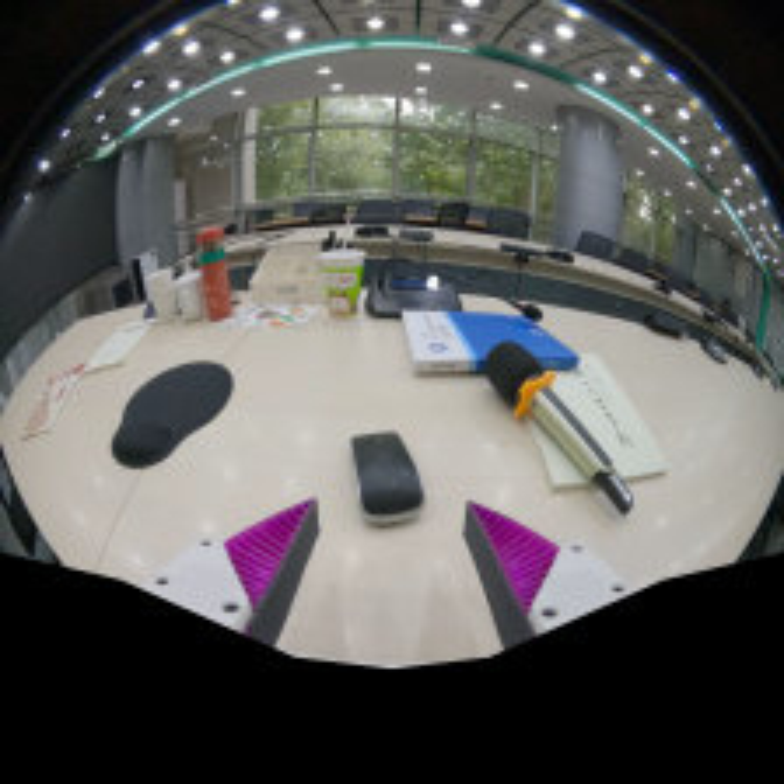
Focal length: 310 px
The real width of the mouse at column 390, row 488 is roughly 5.4 centimetres.
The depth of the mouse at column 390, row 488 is 25.6 centimetres.
